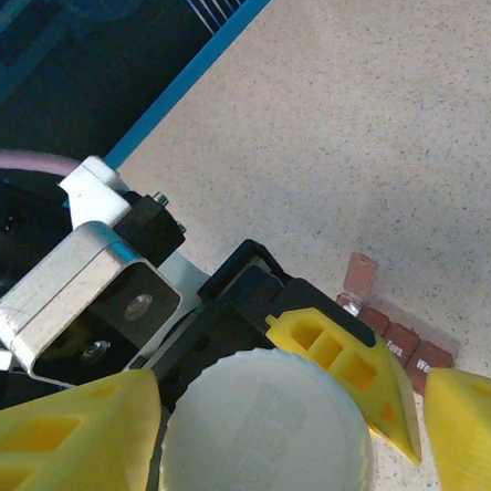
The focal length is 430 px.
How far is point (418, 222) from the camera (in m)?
0.42
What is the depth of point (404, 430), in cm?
13.4
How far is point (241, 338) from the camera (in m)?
0.17
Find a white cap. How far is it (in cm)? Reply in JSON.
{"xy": [264, 421], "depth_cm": 8.3}
